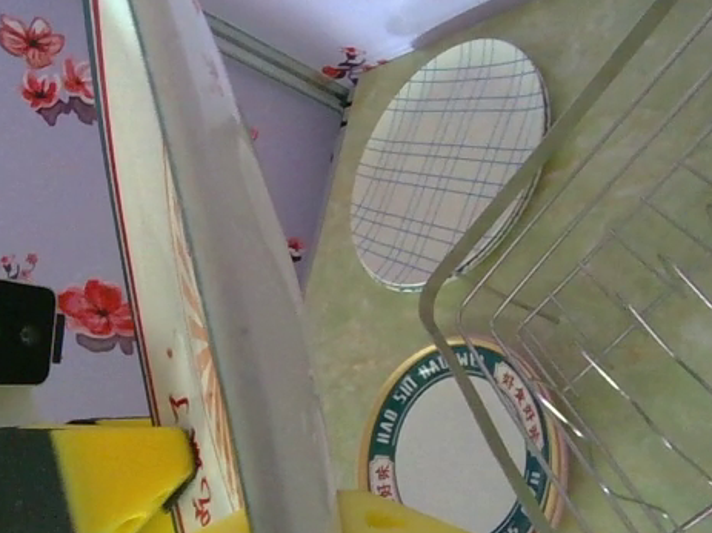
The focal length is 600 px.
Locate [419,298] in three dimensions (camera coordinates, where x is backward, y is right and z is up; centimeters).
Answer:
(-59.8, 6.1, -3.2)

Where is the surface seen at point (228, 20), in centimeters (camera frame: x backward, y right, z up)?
(-76.0, -16.3, 31.3)

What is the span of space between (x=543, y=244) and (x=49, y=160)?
1.802 ft

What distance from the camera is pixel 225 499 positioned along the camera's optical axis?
0.167 meters

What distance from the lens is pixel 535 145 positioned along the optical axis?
509 millimetres

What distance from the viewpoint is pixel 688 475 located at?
0.365m

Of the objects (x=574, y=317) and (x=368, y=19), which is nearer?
(x=574, y=317)

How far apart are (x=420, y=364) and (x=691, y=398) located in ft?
0.701

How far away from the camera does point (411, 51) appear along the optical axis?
73.2 centimetres

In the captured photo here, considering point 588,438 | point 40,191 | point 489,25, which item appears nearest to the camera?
point 588,438

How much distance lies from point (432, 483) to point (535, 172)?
268mm

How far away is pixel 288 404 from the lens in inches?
2.40

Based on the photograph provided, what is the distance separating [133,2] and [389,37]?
702 millimetres

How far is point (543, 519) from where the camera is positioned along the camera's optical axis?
1.295 feet

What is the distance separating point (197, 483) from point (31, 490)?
0.049 metres

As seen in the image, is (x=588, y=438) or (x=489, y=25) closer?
(x=588, y=438)

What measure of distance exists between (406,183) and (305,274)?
10.65 inches

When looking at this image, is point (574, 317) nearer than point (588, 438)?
No

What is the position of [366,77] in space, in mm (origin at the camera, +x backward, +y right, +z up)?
(-801, 13, 249)

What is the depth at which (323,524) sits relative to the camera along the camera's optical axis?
0.061 meters

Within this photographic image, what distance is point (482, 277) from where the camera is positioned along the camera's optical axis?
540mm

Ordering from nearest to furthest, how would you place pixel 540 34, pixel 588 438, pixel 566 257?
pixel 588 438, pixel 566 257, pixel 540 34

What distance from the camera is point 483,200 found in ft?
1.789
